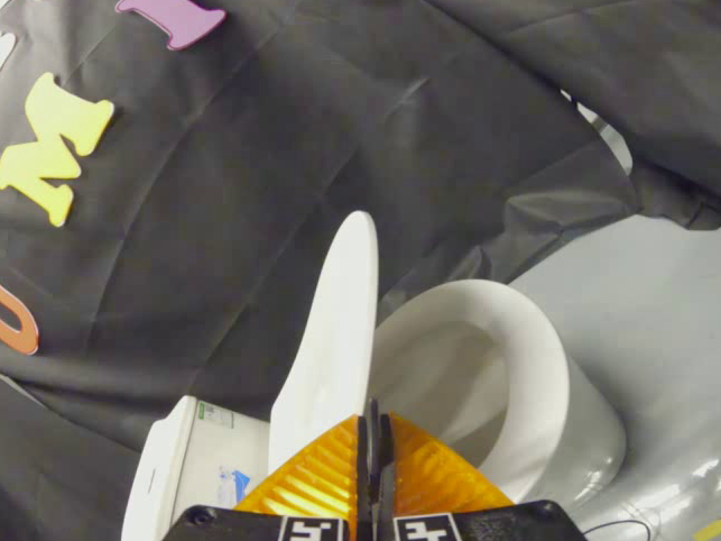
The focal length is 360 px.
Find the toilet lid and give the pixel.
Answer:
(335, 335)

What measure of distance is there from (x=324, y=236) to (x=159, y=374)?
78.6 cm

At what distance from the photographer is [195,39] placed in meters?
0.62

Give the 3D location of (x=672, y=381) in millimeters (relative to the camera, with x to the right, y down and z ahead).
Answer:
(510, 210, 395)

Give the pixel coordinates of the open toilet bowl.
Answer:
(535, 391)

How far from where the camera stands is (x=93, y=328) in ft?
2.99

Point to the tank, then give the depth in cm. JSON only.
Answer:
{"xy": [187, 475], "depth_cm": 38.4}

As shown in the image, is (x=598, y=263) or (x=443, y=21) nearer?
(x=443, y=21)

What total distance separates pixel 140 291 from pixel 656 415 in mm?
1237

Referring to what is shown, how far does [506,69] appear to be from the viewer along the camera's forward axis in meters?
0.65

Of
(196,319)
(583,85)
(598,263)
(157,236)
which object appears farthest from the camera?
(196,319)

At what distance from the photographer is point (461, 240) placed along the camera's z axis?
3.386 feet

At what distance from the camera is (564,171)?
2.720 ft

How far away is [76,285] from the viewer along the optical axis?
837 millimetres

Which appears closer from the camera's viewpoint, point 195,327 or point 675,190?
point 675,190

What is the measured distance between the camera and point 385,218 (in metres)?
0.97

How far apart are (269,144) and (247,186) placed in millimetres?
133

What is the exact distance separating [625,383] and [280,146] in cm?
93.7

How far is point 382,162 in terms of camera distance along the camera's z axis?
0.89 meters

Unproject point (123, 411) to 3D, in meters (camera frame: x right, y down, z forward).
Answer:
(-0.922, 0.617, 1.066)
